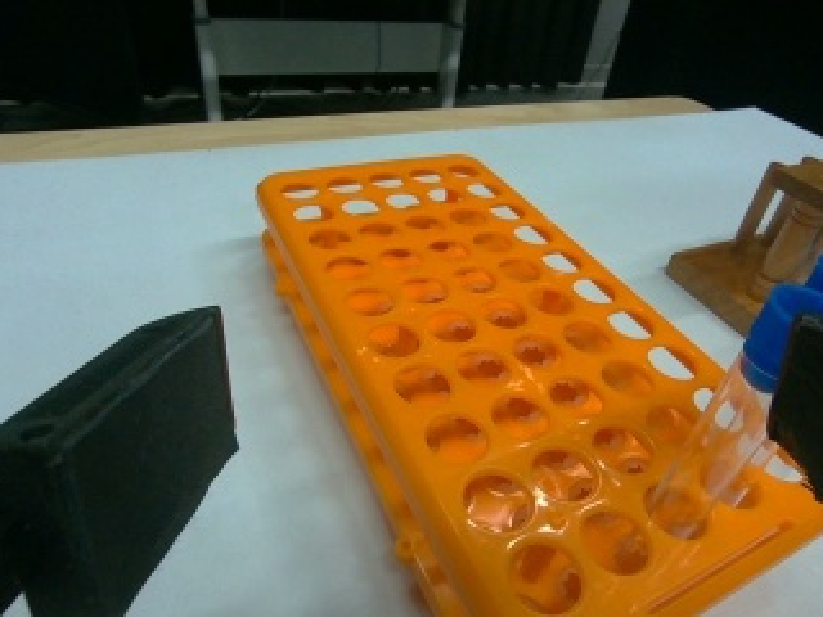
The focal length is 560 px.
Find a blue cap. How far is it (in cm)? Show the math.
Location: (767, 327)
Endpoints: (744, 365), (821, 293)
Span in the image = √((821 - 744)² + (365 - 293)²) = 105 px
Physical span ≈ 2.1 cm
Distance from the camera = focal length · physical span / span in the image = 560 · 2.1 / 105 = 11.2 cm
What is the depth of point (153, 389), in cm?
6.7
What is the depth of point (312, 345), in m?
0.22
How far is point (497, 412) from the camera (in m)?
0.18
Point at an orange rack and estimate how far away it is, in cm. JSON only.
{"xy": [520, 386], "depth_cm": 18.3}
